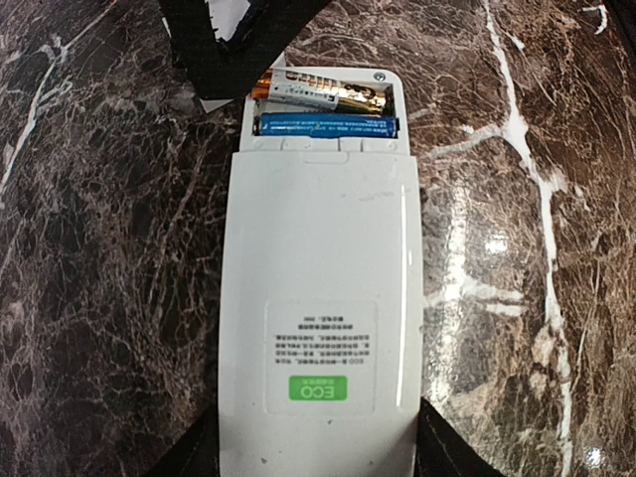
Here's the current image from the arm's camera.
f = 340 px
The real-world distance between pixel (x=579, y=198) and the white remote control @ (x=318, y=298) is approximately 0.118 meters.
Relative to the camera, the white remote control @ (x=318, y=298) sits at a depth of 0.086 meters.
From the camera's viewpoint, the closer of pixel (x=80, y=313) and pixel (x=276, y=38) is pixel (x=276, y=38).
Measured from the camera, the closer of pixel (x=579, y=198) and pixel (x=283, y=33) is pixel (x=283, y=33).
